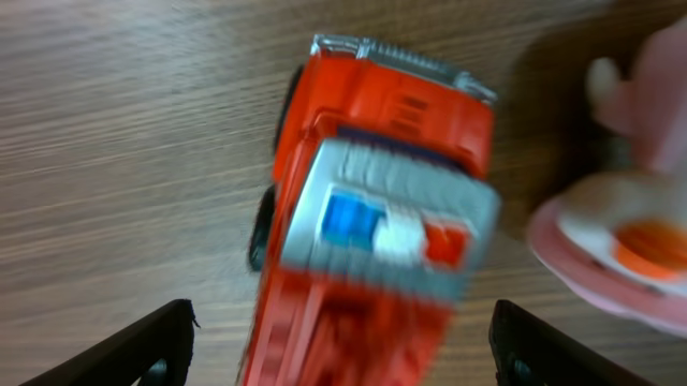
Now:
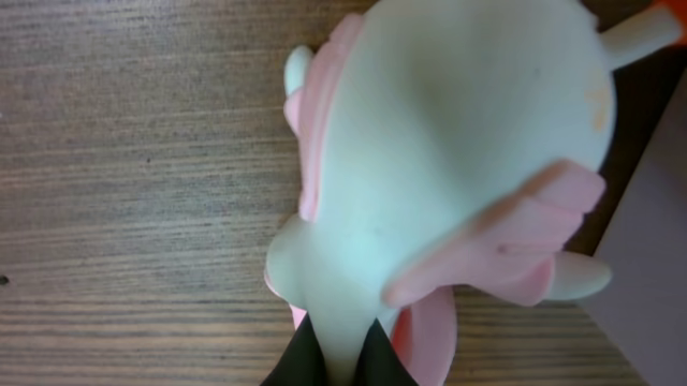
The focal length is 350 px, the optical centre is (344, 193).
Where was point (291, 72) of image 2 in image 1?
[593, 78]
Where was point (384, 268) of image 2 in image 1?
out of view
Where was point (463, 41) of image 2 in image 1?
out of view
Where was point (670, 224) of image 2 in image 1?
out of view
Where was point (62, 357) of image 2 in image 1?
hidden
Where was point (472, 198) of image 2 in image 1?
out of view
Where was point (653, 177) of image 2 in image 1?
out of view
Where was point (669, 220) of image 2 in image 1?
out of view
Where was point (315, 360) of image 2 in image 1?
on the gripper
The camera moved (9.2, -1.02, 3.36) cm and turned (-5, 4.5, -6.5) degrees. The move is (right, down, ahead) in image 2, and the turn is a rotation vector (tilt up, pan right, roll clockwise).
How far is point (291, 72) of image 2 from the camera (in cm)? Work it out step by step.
Match in image 1: (593, 78)
Lens distortion: small
Corrected for the turn = (593, 78) rotated by (5, -4.5, 6.5) degrees = (573, 77)
Parallax in x = 573 − 291 = 282 px
Pixels from centre = 573 − 344 = 229 px
Depth = (focal length × move right − pixels from centre × move ahead) ÷ parallax = (350 × 9.2 − 229 × 3.36) ÷ 282 = (3220 − 769.44) ÷ 282 = 2450.56 ÷ 282 = 8.7 cm
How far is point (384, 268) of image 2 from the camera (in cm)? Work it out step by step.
Match in image 1: out of view, so can't triangulate
Estimated depth ≈ 7.9 cm
